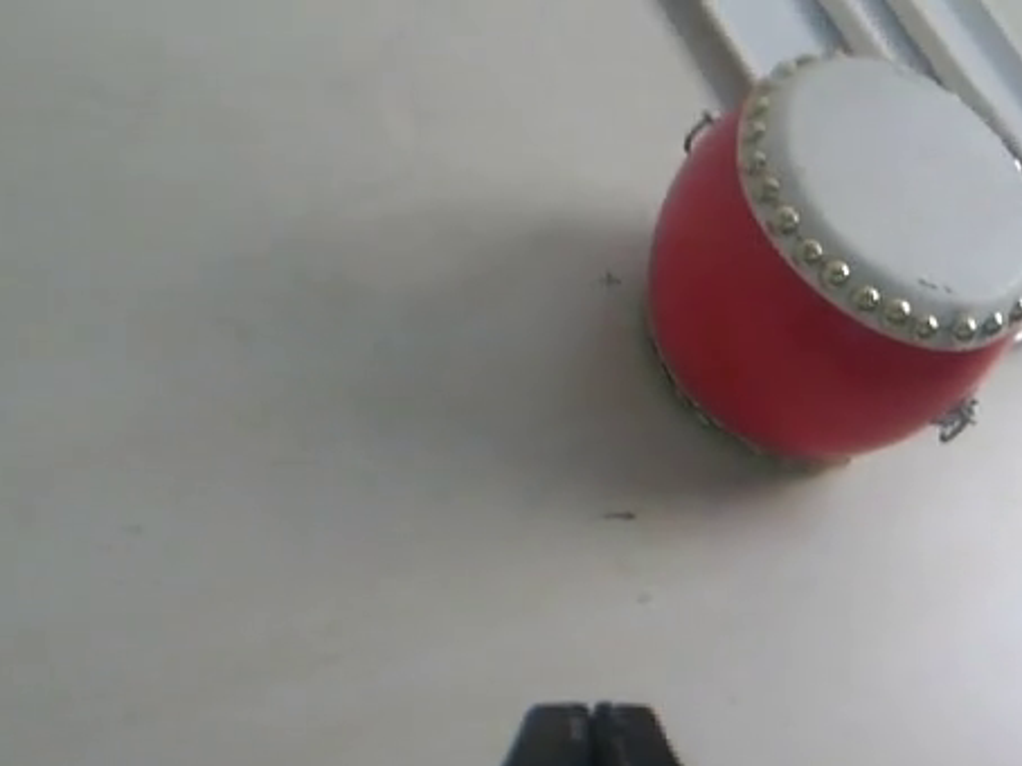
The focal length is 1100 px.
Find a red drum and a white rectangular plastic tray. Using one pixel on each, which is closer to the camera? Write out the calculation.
Red drum: pixel (852, 253), depth ≈ 35.3 cm
White rectangular plastic tray: pixel (951, 39), depth ≈ 60.3 cm
Comparison: 35.3 < 60.3
Answer: red drum
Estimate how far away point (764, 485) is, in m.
0.432
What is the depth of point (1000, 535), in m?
0.462
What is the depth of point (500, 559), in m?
0.379
